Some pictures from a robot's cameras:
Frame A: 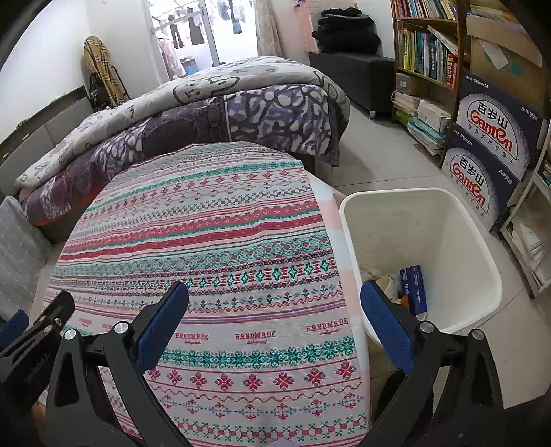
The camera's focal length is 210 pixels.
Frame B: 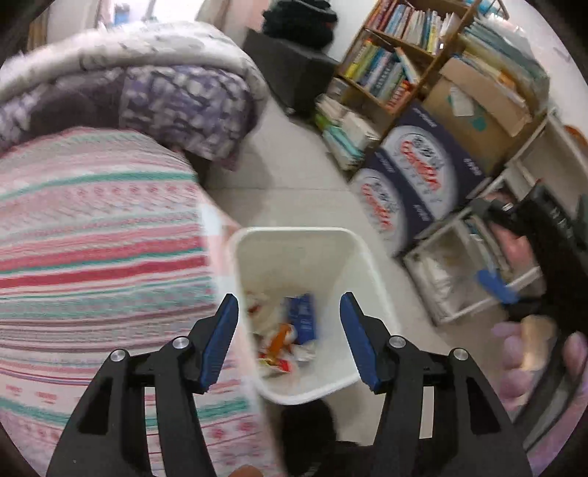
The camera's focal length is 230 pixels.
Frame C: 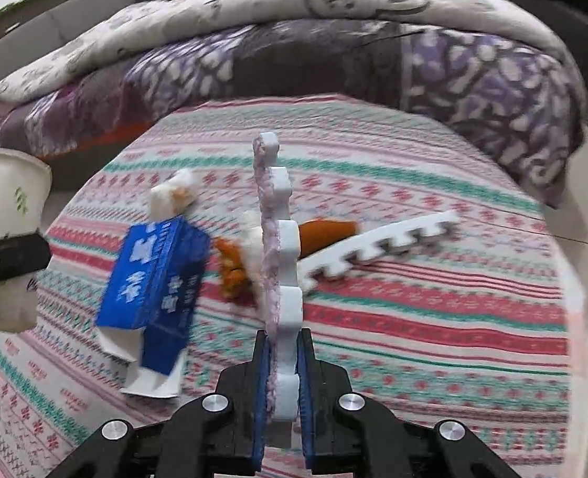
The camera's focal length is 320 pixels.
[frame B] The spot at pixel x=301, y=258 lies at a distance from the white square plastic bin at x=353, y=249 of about 9.0 centimeters.
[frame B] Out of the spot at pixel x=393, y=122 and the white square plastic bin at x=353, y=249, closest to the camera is the white square plastic bin at x=353, y=249.
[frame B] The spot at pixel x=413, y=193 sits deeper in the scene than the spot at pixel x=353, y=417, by 22.6 centimeters.
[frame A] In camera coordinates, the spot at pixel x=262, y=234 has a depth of 27.0 centimeters.
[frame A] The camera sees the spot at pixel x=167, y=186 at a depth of 37.0 centimeters.
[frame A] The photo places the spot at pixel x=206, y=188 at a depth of 35.1 centimeters.
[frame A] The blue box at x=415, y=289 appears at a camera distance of 35.6 centimeters.
